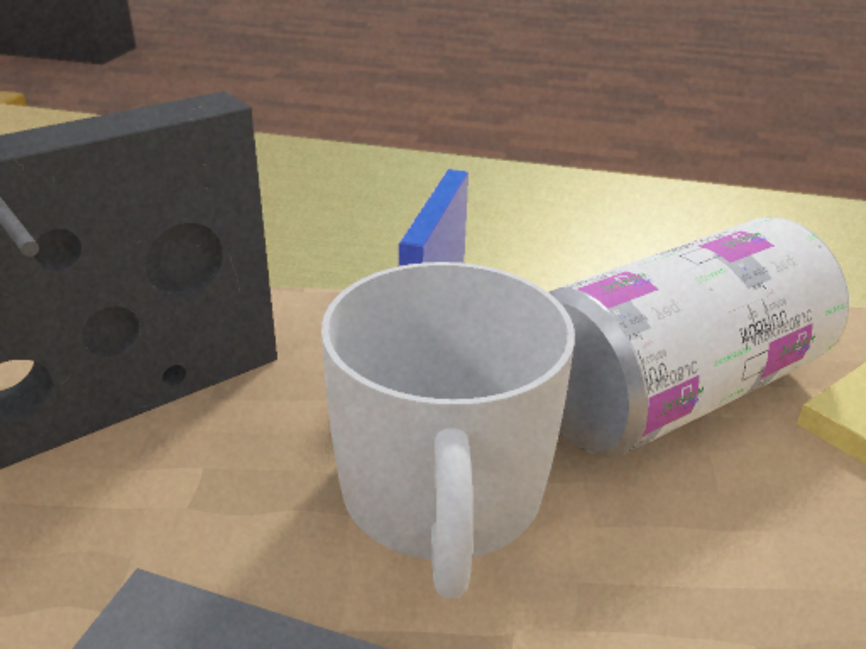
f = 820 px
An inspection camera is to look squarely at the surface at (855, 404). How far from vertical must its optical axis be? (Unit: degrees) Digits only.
0
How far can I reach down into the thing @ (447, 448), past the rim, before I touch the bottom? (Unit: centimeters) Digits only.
6.1
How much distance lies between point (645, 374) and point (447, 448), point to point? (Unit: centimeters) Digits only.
8.6
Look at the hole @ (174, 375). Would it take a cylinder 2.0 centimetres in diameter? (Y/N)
N.
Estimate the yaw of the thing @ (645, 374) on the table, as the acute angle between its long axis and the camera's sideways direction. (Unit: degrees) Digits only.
33
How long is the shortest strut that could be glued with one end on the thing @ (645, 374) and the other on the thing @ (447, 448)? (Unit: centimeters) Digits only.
1.1
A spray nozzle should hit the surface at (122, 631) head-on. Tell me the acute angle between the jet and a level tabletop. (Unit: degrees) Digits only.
90
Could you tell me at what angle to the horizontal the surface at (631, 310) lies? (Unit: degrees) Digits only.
19
